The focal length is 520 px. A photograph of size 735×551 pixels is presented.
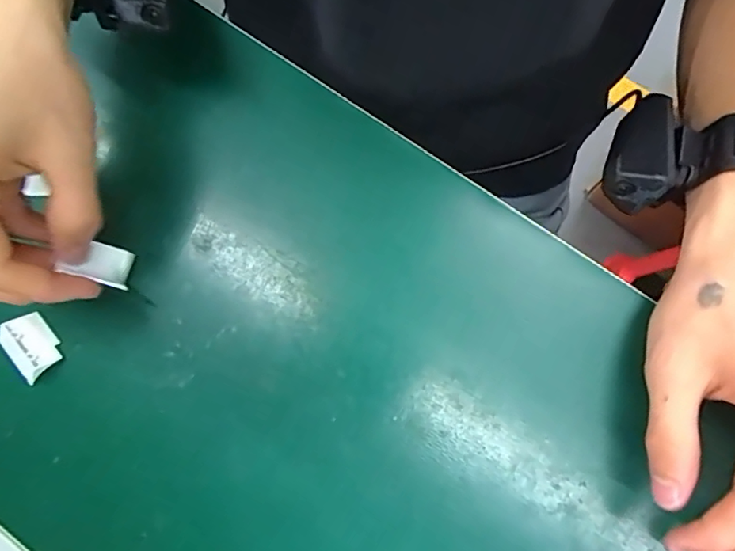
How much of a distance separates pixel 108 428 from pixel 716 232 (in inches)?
12.92

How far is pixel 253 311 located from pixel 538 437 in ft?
0.549

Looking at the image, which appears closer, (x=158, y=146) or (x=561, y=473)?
(x=561, y=473)

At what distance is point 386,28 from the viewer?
0.284 meters

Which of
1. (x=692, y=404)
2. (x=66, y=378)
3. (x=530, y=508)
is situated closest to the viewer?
(x=692, y=404)

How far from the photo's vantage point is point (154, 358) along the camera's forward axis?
11.46 inches

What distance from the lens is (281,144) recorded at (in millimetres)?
319

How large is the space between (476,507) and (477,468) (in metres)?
0.019

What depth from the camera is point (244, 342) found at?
290 mm

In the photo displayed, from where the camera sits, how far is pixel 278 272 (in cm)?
29.7

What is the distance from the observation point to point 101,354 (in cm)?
29.4

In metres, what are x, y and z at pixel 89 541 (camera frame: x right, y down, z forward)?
(-0.144, 0.138, 0.271)

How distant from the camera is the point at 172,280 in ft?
0.989

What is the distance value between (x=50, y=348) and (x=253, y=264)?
118 mm

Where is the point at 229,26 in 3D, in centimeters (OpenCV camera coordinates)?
(-8.1, -14.6, 31.3)

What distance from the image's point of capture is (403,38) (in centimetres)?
28.7

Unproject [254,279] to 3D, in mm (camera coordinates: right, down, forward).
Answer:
(-63, 3, 296)

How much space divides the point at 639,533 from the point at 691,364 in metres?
0.094

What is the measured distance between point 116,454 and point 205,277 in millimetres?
105

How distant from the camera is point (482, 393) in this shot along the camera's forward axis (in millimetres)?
273

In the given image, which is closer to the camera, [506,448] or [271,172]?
[506,448]

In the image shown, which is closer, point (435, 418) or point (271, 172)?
point (435, 418)

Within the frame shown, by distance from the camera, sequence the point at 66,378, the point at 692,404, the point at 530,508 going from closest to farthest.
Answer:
the point at 692,404, the point at 530,508, the point at 66,378
